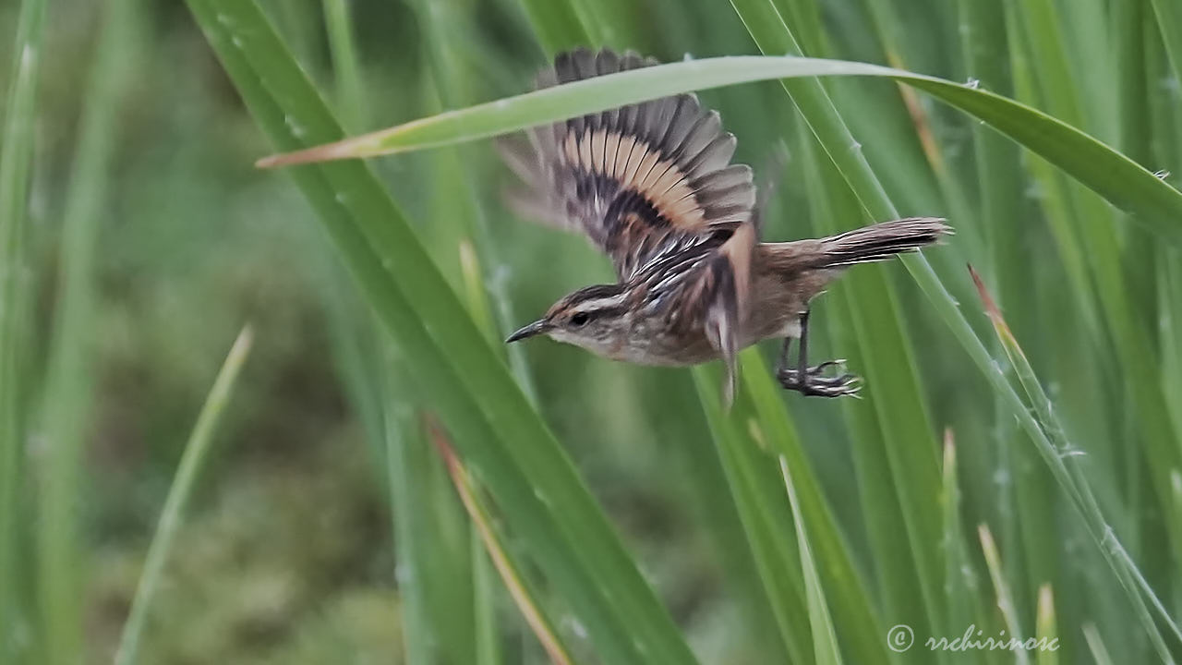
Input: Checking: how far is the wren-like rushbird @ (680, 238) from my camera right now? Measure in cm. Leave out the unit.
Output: 55.8
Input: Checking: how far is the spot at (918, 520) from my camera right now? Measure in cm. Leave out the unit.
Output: 54.7
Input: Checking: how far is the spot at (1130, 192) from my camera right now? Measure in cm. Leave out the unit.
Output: 45.1
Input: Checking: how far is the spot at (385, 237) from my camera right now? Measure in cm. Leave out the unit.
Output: 50.8
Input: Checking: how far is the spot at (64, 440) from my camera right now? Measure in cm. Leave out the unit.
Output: 62.1
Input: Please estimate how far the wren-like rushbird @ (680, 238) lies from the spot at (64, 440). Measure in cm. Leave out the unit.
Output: 21.7
